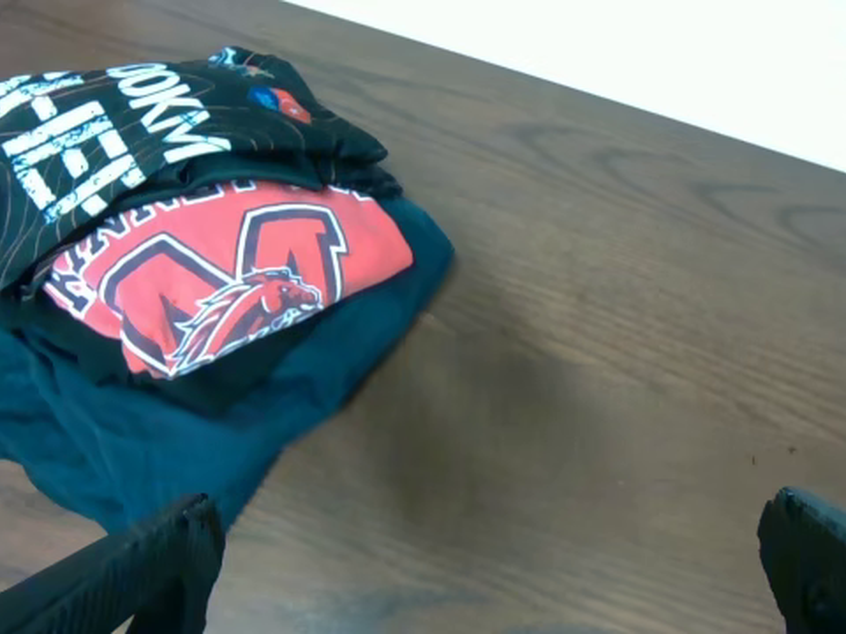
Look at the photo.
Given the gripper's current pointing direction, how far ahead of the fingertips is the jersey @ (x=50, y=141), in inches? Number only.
9.3
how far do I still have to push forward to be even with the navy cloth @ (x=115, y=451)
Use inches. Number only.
6.5
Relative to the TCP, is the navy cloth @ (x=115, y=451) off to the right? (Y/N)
N
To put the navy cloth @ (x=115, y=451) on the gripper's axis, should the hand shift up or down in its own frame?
down
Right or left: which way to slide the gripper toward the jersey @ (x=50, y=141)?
left
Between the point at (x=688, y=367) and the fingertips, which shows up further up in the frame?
the point at (x=688, y=367)
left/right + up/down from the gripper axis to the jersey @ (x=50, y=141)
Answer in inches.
9.2 left / 1.0 up
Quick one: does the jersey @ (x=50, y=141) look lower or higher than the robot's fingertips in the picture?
higher
